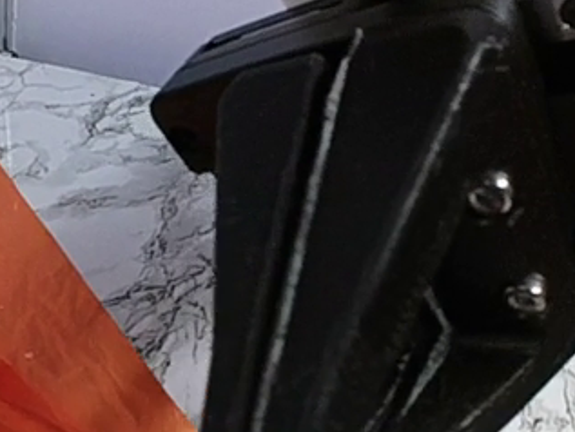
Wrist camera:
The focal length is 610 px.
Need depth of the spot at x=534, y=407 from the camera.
The camera is 30.6 cm from the spot at x=534, y=407.
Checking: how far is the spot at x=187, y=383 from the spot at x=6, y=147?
They're about 26.7 cm apart.
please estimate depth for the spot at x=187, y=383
Around 28.3 cm.
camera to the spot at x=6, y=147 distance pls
The camera is 44.0 cm from the spot at x=6, y=147.
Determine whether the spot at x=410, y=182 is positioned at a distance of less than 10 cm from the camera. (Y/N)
Y.
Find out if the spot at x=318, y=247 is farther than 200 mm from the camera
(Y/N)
N.
